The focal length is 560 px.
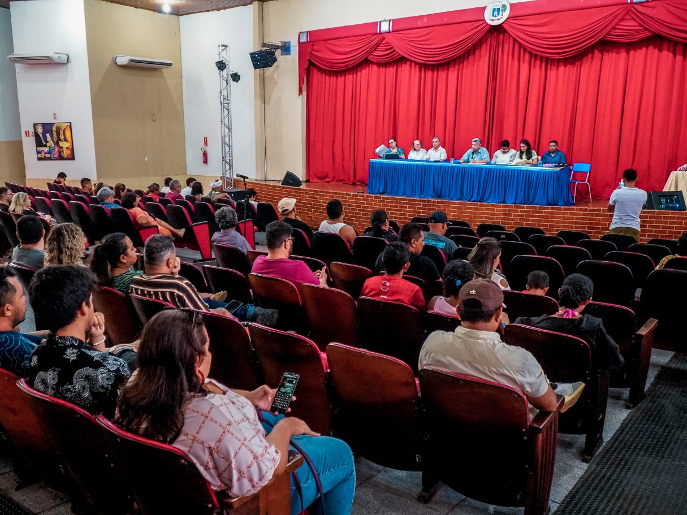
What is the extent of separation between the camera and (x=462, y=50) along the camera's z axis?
1060cm

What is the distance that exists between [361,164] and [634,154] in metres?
5.54

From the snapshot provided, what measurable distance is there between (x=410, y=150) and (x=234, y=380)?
9.72m

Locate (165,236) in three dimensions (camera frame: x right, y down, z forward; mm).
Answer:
(-1052, -124, 3293)

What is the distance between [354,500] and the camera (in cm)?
247

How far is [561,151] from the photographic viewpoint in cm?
1034

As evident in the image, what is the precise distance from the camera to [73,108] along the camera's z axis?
13.2 meters

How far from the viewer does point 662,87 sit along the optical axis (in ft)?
30.0

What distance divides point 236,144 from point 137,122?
8.47ft

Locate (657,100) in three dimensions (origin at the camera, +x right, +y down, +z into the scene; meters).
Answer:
(5.12, -2.55, 9.25)

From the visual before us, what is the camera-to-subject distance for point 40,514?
2.36m

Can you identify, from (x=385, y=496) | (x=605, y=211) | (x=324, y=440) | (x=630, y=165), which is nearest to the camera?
(x=324, y=440)

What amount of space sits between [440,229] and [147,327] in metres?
4.08

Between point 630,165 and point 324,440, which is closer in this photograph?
point 324,440

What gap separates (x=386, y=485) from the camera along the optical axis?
2.59 metres

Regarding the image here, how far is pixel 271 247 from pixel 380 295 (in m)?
0.94

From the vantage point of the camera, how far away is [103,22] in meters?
13.1

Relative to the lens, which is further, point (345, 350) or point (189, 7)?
point (189, 7)

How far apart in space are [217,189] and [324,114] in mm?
3556

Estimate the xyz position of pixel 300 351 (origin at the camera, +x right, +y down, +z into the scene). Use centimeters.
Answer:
(-19, 42, 252)

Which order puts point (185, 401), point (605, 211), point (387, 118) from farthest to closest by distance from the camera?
point (387, 118)
point (605, 211)
point (185, 401)

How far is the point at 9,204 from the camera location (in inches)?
323

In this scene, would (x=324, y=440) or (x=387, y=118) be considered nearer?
(x=324, y=440)
